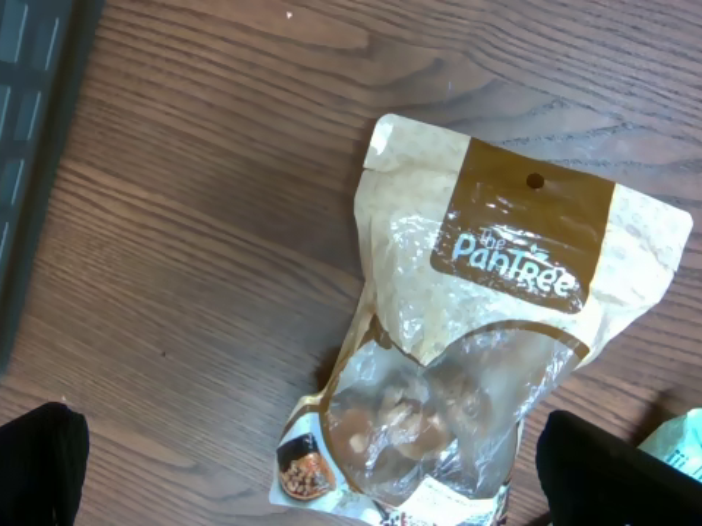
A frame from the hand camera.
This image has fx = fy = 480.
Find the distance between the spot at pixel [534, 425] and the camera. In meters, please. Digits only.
0.277
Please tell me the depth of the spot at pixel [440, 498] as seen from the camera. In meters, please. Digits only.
0.242
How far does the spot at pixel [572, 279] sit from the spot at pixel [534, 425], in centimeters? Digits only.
10.3
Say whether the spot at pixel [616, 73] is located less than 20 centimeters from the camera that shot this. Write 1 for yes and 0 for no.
0
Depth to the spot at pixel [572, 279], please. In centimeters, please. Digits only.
21.8
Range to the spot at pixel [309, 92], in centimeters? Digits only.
25.7
